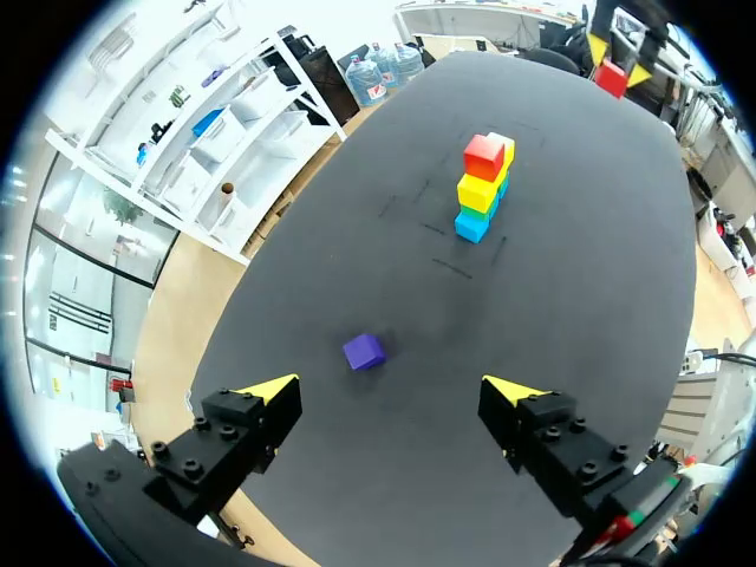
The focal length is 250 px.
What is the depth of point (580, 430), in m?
0.049
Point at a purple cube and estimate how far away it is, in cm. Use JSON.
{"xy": [364, 351], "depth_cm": 25.5}
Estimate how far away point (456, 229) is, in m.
0.284
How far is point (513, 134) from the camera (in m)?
0.315
